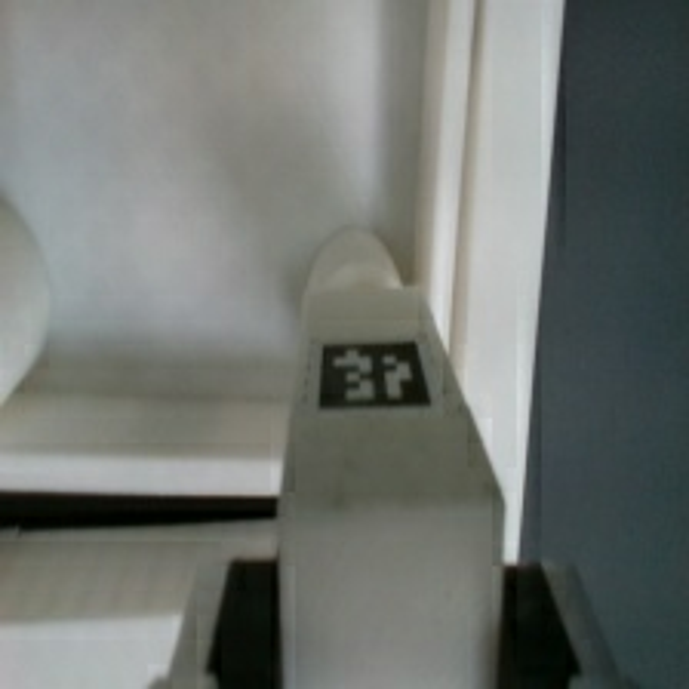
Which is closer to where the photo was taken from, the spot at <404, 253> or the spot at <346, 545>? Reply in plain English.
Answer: That's the spot at <346, 545>.
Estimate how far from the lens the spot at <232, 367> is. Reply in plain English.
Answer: Depth: 16.6cm.
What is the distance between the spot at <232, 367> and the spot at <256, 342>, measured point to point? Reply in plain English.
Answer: Just about 1.0cm.
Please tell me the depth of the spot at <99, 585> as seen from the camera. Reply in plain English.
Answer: The depth is 15.7cm.
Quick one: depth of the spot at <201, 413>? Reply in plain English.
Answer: About 16.3cm from the camera.
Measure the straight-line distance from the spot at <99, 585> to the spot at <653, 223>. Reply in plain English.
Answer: It comes to 19.7cm.
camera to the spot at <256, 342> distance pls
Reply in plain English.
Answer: The spot at <256, 342> sits about 16.5cm away.
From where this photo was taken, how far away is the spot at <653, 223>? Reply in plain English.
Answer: The camera is 16.8cm from the spot at <653, 223>.
